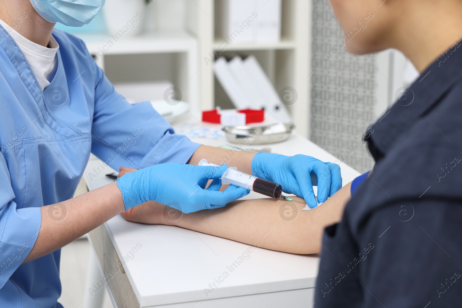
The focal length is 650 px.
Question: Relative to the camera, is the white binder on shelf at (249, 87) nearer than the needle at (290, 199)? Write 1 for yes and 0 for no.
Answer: 0

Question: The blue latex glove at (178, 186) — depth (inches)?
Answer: 29.6 in.

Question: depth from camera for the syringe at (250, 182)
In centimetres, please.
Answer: 76.5 cm.

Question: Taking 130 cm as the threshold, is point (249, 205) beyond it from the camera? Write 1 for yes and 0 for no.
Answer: 0

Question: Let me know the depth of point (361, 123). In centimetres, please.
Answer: 161.3 cm.

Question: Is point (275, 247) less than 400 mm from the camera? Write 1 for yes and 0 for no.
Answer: 0

